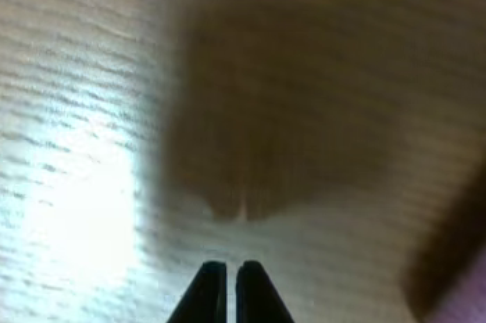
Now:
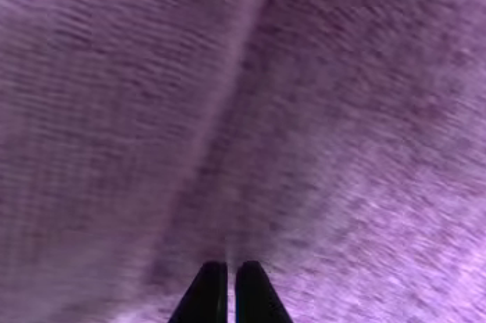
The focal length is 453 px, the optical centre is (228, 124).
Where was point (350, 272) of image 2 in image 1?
out of view
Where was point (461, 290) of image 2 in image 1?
out of view
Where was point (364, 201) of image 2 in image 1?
out of view
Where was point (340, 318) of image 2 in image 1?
out of view
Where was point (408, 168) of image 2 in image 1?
out of view
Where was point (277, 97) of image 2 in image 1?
out of view
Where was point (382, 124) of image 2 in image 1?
out of view
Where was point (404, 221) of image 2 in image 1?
out of view
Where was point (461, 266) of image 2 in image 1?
out of view
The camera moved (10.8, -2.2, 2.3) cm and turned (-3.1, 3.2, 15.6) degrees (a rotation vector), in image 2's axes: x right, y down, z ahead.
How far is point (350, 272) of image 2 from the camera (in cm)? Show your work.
Same point in image 1: out of view, so can't triangulate
Estimated depth ≈ 10.8 cm
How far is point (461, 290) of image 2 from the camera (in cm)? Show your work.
Same point in image 1: out of view, so can't triangulate
Estimated depth ≈ 11.4 cm
